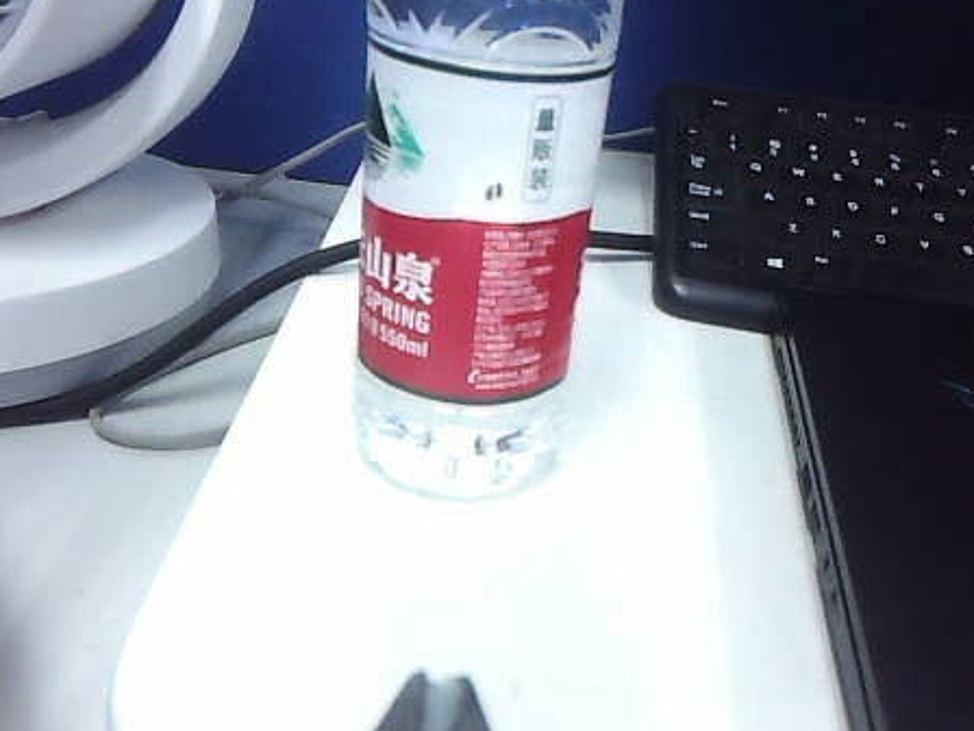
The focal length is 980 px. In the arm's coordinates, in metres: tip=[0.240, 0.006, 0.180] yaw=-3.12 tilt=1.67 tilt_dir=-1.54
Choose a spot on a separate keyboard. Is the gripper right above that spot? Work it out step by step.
Separate keyboard: at (790, 194)
Going straight down, the gripper lands: below the picture
Error right in the picture ≈ 0.126 m
Error up in the picture ≈ 0.355 m
Picture right, in the arm's axes = (cos(yaw), sin(yaw)) = (cos(-3.12), sin(-3.12)) = (-1.000, -0.022)
Picture up, in the arm's axes = (-sin(yaw), cos(yaw)) = (0.022, -1.000)
Move = error right × picture right + error up × picture up = 0.126 × (-1.000, -0.022) + 0.355 × (0.022, -1.000) = (-0.118, -0.358) m
Goal = tip + move = (0.240, 0.006) + (-0.118, -0.358) = (0.122, -0.352) m
Length of the move = √((-0.118)² + (-0.358)²) = 0.377 m
Lined up (within 0.02 m)? 0.377 ≥ 0.02, so no
